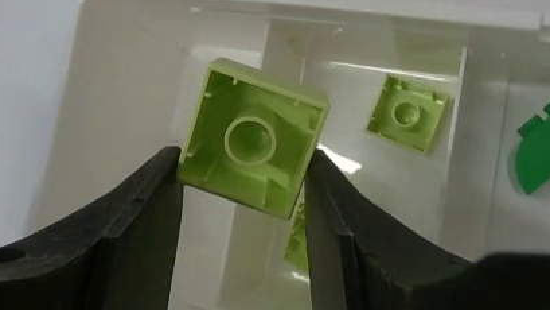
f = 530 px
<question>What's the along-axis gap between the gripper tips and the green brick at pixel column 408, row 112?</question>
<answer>8.1 cm</answer>
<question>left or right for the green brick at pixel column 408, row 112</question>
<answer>Right</answer>
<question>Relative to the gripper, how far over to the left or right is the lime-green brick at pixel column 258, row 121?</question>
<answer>Right by 0.5 cm</answer>
